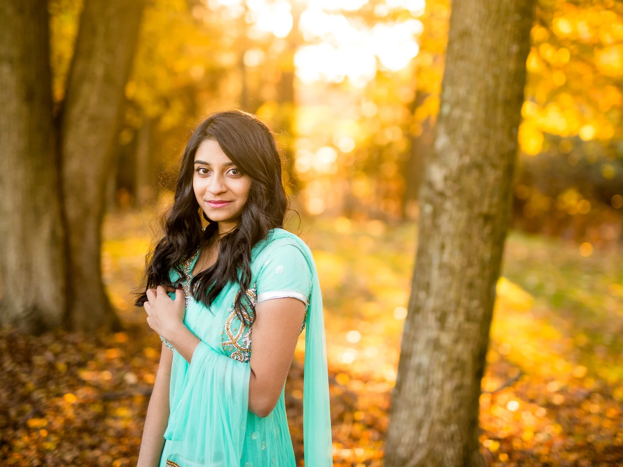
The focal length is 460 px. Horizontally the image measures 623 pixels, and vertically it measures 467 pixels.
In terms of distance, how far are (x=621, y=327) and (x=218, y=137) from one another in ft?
27.5

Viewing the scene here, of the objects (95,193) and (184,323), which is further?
(95,193)

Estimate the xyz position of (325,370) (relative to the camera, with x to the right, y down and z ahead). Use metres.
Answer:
(0.06, 0.57, 1.91)

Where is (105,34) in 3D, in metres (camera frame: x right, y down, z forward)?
(-2.04, -1.98, 4.65)

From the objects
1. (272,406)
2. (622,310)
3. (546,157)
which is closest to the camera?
(272,406)

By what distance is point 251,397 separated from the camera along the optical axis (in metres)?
1.60

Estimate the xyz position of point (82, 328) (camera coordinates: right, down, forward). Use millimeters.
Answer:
(-2432, 1016, 5003)

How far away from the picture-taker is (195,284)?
6.02ft

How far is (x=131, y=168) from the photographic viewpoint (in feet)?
60.1

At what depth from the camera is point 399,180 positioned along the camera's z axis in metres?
20.7

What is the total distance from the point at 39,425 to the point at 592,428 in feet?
15.5

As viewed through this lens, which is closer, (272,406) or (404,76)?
(272,406)

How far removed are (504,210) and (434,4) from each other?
3217mm

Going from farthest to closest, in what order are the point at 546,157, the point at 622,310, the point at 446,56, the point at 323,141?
1. the point at 323,141
2. the point at 546,157
3. the point at 622,310
4. the point at 446,56

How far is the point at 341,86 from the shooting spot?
6623 millimetres

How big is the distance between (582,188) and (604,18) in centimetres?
1194

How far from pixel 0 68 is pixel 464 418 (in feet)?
15.7

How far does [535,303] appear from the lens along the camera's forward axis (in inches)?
350

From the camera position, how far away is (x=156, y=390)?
1.91m

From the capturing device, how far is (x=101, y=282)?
5.13 metres

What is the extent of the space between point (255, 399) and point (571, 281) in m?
10.7

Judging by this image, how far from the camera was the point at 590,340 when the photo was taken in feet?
23.3
